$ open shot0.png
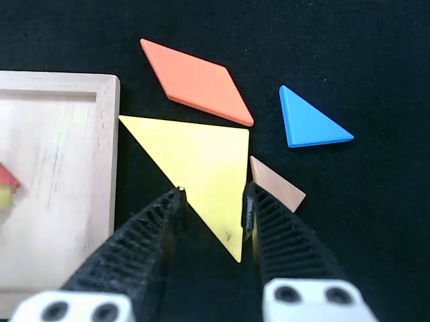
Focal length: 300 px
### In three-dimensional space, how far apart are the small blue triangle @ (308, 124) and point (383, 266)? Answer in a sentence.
The straight-line distance between the small blue triangle @ (308, 124) and point (383, 266) is 3.4 in.

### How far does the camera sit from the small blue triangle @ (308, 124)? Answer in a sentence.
The distance from the camera to the small blue triangle @ (308, 124) is 6.4 in.

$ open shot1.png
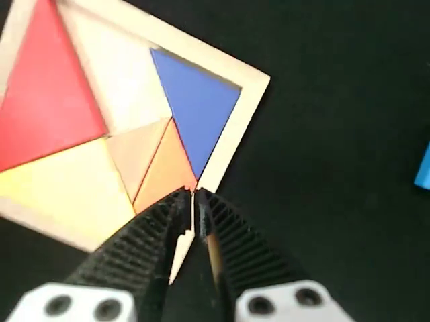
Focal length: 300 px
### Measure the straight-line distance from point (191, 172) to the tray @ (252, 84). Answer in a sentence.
distance from point (191, 172) to the tray @ (252, 84) is roughly 2.1 in

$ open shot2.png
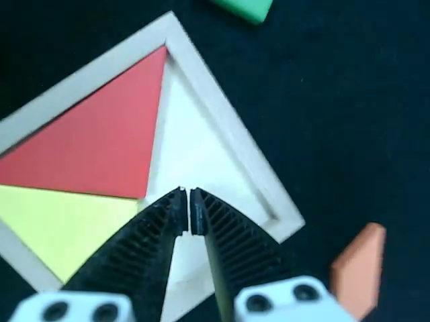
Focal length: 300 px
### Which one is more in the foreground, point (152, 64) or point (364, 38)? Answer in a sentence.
Comparing point (152, 64) and point (364, 38), the smaller distance from the camera belongs to point (152, 64).

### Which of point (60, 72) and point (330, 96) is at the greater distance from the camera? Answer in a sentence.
Of point (60, 72) and point (330, 96), the one with the larger depth is point (330, 96).

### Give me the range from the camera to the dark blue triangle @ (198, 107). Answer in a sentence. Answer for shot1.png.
The dark blue triangle @ (198, 107) has a depth from the camera of 6.0 in.

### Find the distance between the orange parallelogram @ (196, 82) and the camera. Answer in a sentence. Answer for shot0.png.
The camera sees the orange parallelogram @ (196, 82) at a depth of 6.6 in.

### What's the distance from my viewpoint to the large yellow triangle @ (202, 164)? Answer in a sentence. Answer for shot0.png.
Along the camera's viewing axis, the large yellow triangle @ (202, 164) is 6.3 in out.

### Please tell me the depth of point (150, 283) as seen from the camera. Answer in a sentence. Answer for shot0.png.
The camera is separated from point (150, 283) by 3.4 in.

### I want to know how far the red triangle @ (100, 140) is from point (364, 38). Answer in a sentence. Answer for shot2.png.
The red triangle @ (100, 140) and point (364, 38) sit about 5.6 in from each other.

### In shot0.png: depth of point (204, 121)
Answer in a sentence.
The camera depth at point (204, 121) is 6.7 in.

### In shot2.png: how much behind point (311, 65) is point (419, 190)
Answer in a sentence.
From the viewpoint, point (419, 190) is farther than point (311, 65) by approximately 1.1 in.

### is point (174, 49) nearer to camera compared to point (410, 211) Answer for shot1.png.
Yes

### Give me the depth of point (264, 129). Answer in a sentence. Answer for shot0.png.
The range from the camera to point (264, 129) is 6.7 in.

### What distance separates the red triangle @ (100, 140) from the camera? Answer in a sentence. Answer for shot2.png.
From where the picture was taken, the red triangle @ (100, 140) is about 5.4 in away.

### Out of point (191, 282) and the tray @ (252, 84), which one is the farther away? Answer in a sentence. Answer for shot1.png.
Of point (191, 282) and the tray @ (252, 84), the one sitting further away is point (191, 282).

